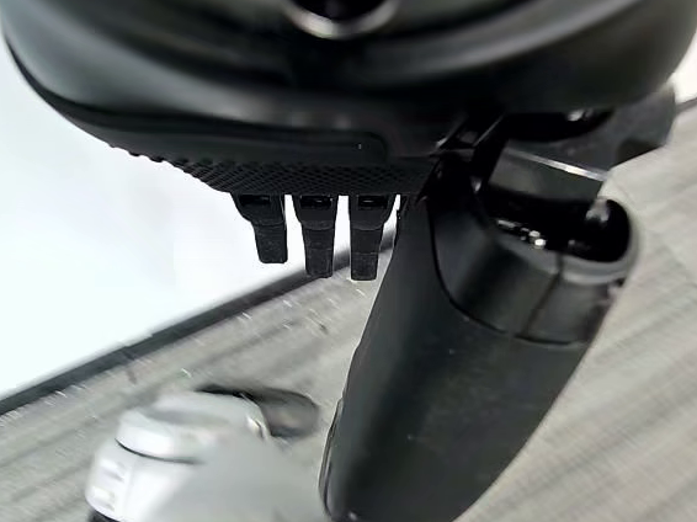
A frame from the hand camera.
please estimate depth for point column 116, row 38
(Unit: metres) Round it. 0.04 m
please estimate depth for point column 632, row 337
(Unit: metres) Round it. 0.60 m
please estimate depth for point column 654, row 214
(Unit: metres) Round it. 0.68 m
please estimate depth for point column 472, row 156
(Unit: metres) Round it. 0.06 m
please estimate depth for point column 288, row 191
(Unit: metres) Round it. 0.09 m
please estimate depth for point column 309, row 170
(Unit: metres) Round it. 0.08 m
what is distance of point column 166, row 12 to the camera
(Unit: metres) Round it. 0.04 m
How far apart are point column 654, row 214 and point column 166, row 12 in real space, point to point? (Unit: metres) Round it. 0.86 m
